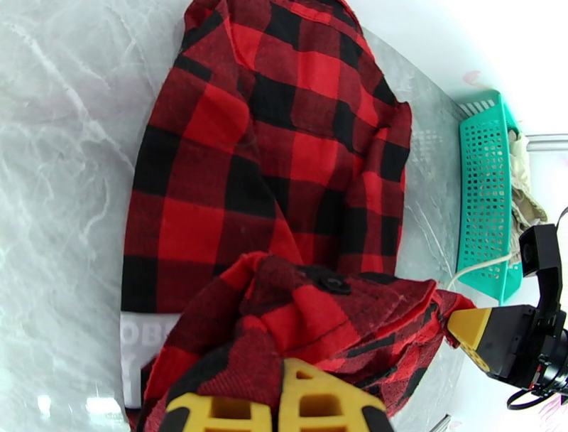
> Which is farther from the spot the photo was taken from, point (427, 392) or point (308, 112)?
point (427, 392)
> Which is farther away in this picture, point (148, 346) or point (353, 61)?
point (353, 61)
> What's the distance to point (183, 99) from the camera position?
about 5.9 inches
> How far into the scene is point (297, 161), counting from the camera?
about 8.9 inches
